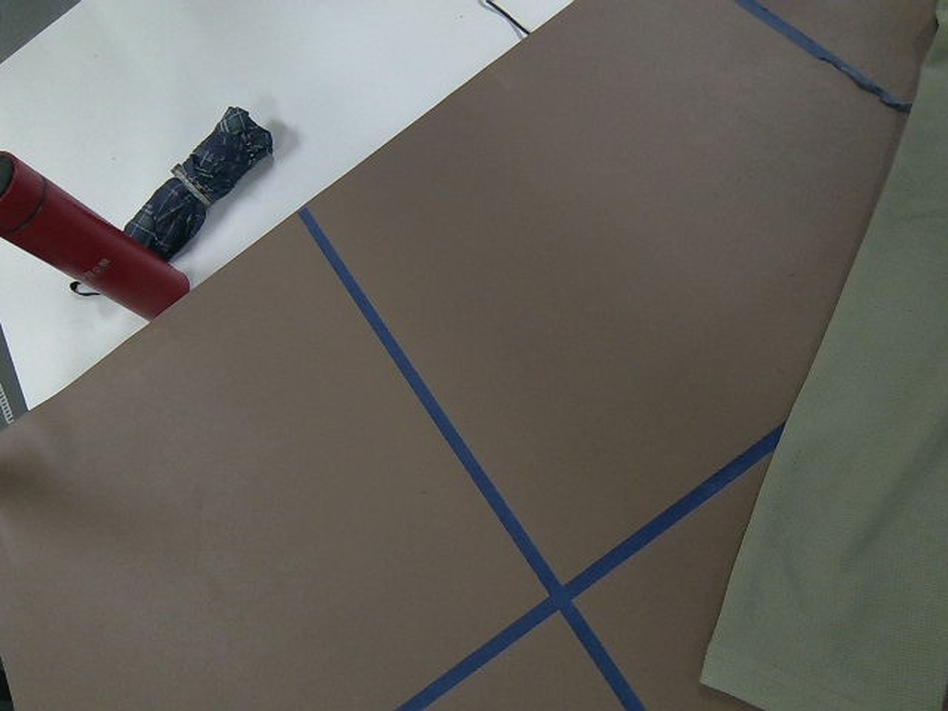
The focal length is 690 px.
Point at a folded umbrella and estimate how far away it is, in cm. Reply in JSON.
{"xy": [202, 187], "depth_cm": 78.9}
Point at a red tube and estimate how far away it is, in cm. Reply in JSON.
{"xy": [83, 239], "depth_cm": 65.7}
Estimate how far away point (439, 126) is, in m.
0.610
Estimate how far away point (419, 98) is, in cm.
76.6
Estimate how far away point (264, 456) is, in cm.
54.3
